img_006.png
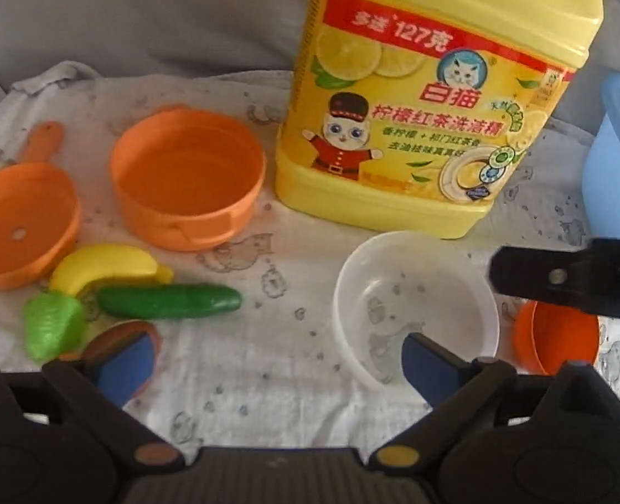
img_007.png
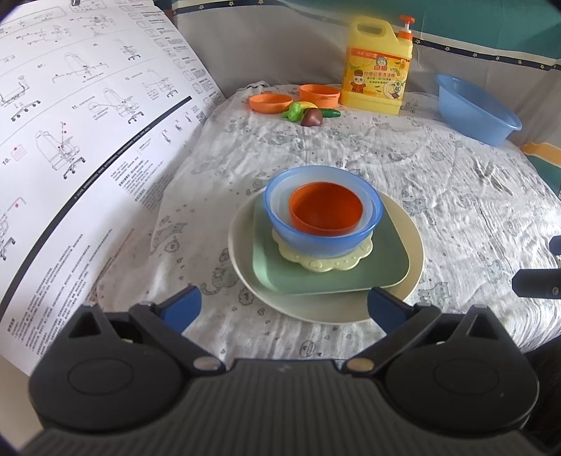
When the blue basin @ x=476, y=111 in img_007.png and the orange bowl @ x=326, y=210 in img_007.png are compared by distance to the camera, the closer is the orange bowl.
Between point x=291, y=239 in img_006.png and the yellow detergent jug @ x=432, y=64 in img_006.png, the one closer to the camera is the yellow detergent jug @ x=432, y=64 in img_006.png.
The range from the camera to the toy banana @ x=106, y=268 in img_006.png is 0.193 m.
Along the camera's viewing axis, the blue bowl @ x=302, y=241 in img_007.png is 0.201 m out.
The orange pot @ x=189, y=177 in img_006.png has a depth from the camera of 0.252 m.
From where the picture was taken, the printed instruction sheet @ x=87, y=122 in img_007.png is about 0.274 m away.
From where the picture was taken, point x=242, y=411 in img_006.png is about 0.187 m away.
